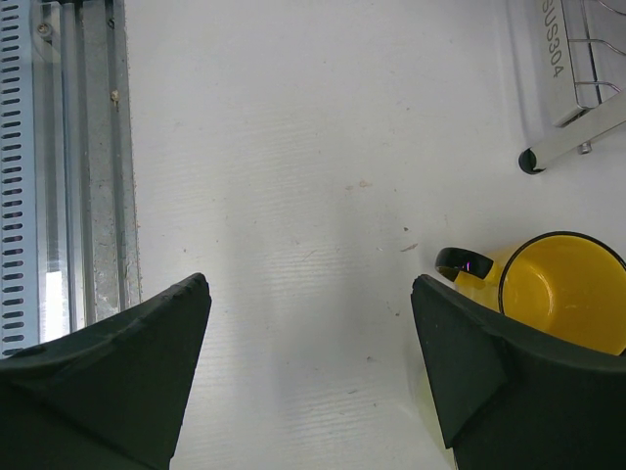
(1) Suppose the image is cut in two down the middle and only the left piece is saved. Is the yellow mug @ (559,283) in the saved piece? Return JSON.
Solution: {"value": "no"}
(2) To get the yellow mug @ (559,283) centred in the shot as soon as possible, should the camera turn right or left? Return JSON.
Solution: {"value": "right"}
